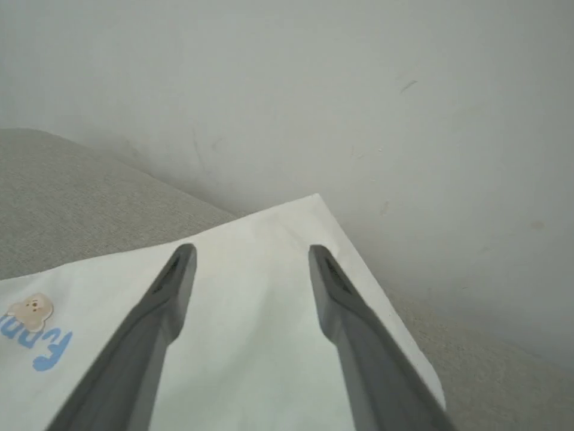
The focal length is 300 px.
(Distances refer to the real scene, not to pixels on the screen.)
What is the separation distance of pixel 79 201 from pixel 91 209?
2.4 centimetres

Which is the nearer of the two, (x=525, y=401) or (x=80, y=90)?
(x=525, y=401)

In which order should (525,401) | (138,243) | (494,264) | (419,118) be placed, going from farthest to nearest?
(494,264) > (419,118) > (138,243) > (525,401)

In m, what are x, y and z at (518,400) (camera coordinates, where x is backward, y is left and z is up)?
(-0.155, -0.122, -0.098)

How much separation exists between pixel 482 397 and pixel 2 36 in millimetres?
867

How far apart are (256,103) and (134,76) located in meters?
0.208

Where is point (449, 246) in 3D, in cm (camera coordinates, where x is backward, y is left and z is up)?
(-35.1, -18.5, -3.5)

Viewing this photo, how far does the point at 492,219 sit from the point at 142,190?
0.361 meters

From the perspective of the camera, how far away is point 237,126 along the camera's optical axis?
39.1cm

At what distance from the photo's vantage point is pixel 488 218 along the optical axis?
0.313 m

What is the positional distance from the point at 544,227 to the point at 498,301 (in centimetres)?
11.4

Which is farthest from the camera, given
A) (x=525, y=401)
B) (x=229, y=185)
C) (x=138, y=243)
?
(x=229, y=185)

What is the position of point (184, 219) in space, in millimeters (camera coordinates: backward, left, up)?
(-266, 95, -4)

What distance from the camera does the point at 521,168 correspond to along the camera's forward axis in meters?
0.275

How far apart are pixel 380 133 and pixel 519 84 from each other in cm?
11.0

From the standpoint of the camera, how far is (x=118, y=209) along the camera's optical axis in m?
0.274

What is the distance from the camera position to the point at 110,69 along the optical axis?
1.436ft

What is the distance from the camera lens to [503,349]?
180mm

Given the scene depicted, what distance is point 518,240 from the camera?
31.1 cm

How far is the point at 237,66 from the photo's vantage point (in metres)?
0.342

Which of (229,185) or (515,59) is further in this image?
(229,185)

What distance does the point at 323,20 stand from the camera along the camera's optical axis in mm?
278

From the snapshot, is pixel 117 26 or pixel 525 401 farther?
pixel 117 26
